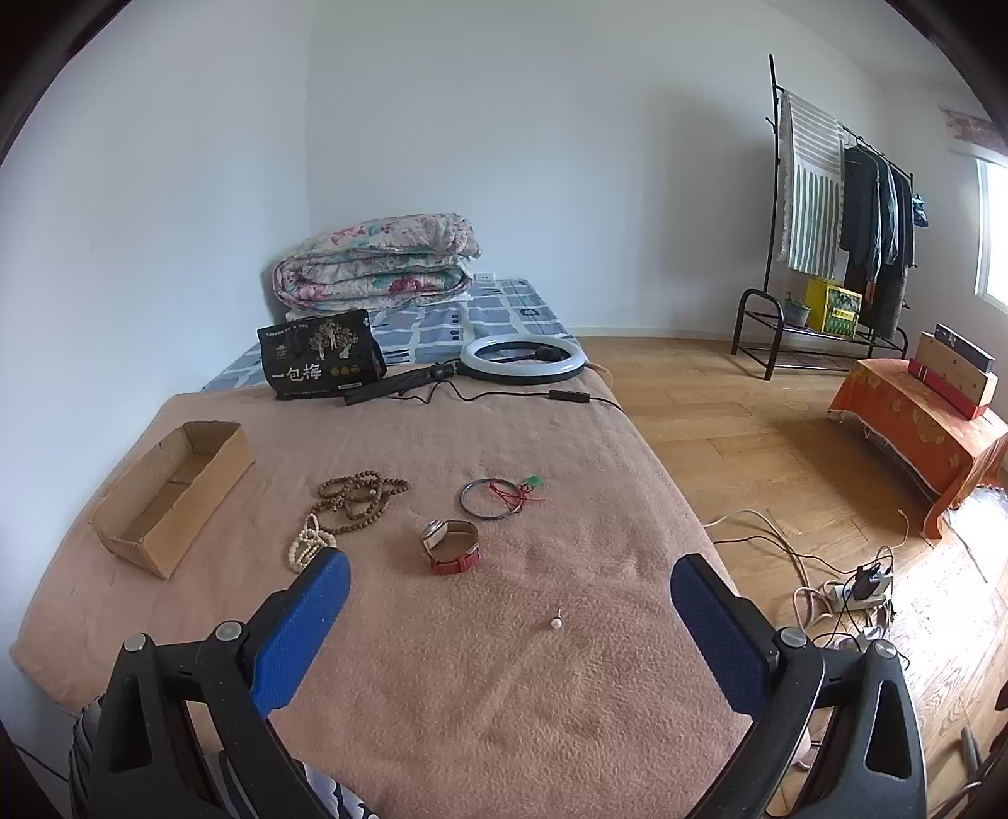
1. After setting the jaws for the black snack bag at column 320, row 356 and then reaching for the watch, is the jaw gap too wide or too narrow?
Too wide.
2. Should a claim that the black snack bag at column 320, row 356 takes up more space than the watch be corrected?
No.
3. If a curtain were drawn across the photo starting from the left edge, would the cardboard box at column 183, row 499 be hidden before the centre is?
Yes.
